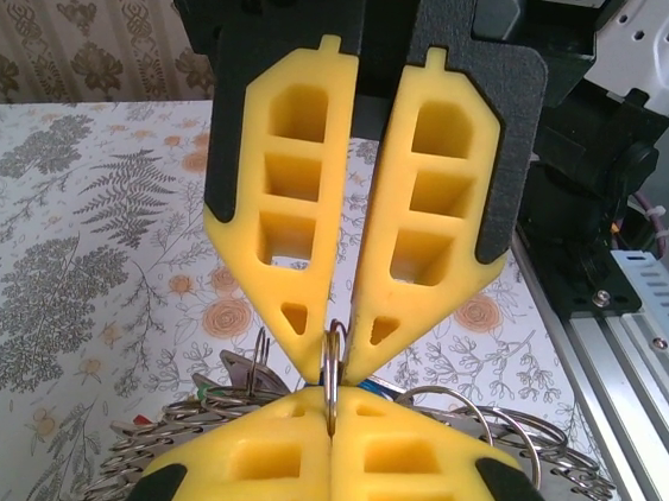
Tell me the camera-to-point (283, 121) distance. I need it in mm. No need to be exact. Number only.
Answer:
91
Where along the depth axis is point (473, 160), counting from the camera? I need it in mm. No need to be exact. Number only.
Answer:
86
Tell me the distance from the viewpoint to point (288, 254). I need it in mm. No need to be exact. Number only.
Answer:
103
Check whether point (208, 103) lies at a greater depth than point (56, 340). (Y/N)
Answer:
Y
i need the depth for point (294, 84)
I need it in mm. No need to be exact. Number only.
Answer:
85
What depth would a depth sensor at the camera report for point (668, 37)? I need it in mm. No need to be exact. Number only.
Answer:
301
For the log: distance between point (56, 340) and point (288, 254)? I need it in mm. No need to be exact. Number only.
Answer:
331
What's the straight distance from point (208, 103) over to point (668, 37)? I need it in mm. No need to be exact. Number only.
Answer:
486
